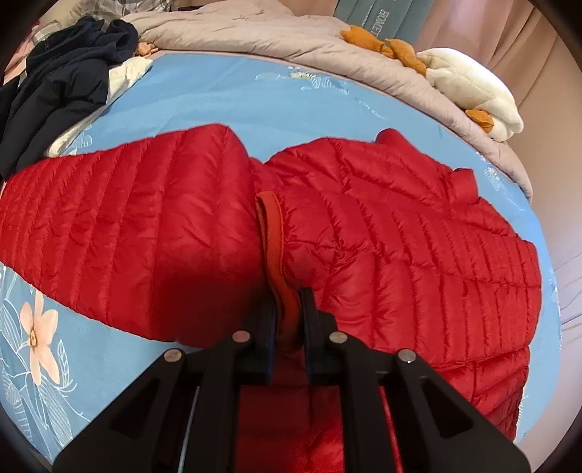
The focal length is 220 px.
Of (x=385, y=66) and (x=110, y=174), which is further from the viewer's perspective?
(x=385, y=66)

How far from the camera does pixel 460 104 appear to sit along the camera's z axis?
48.6cm

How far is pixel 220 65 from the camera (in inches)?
13.22

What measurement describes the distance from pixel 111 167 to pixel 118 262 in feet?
0.303

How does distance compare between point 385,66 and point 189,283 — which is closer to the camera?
point 189,283

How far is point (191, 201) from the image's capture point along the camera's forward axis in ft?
0.404

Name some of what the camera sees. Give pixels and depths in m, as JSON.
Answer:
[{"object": "blue floral bedsheet", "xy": [236, 95], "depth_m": 0.278}]

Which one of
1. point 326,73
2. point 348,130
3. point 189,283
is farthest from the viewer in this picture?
point 326,73

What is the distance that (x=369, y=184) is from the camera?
20.3 centimetres

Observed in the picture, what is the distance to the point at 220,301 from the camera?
0.109 m

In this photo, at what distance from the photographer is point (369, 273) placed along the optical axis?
14.7 centimetres

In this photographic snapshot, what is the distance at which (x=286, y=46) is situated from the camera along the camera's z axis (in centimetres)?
38.3

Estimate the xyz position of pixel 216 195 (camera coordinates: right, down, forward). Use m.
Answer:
(-0.046, -0.026, 0.130)

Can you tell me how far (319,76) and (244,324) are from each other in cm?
48.8

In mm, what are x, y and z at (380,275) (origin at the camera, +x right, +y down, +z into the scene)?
(63, 26, 149)

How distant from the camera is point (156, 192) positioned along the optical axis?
12.1 centimetres

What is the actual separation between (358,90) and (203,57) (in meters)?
0.358

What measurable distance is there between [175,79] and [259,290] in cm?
40.4
